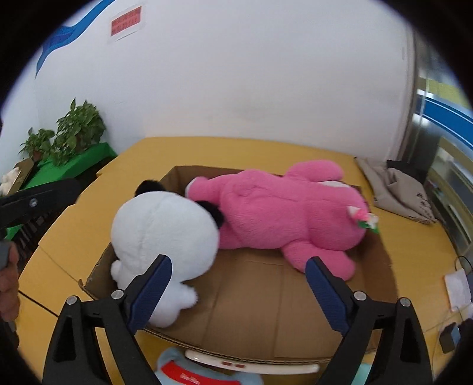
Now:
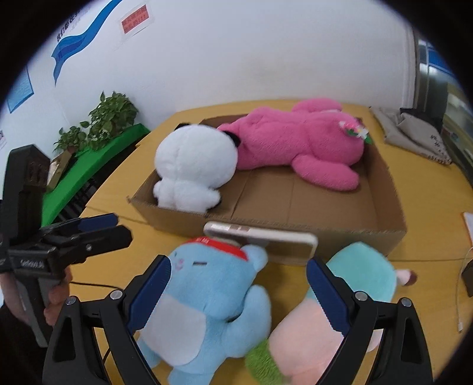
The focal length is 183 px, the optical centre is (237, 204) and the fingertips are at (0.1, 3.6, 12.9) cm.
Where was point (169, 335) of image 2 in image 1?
out of view
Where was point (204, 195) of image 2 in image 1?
[178, 295]
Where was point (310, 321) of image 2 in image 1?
out of view
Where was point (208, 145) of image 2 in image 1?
[184, 234]
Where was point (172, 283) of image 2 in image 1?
out of view
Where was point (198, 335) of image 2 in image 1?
out of view
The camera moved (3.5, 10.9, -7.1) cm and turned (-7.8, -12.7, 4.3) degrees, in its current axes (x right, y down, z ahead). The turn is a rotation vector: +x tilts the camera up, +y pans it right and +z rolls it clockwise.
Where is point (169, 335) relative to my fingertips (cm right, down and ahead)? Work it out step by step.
Same point in image 1: out of view, so can't triangulate
Estimated depth ≈ 13.4 cm
Right of the camera ≈ -6.6 cm
Down from the camera ≈ 12.6 cm
From the fingertips = (right, down, depth) − fingertips = (-6.6, 12.6, 13.4) − (0.1, 3.6, 12.9) = (-6.7, 9.0, 0.5) cm
Between the fingers? no
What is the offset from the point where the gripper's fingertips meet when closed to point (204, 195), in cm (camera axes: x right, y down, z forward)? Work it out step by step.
Same point in image 1: (178, 295)
Lens distortion: too large to triangulate
Estimated depth ≈ 30.6 cm
Right of the camera ≈ -5.7 cm
Down from the camera ≈ -1.6 cm
From the fingertips = (right, down, depth) − fingertips = (-5.7, -1.6, 30.6) − (0.1, 3.6, 12.9) = (-5.8, -5.2, 17.7) cm
Between the fingers? no
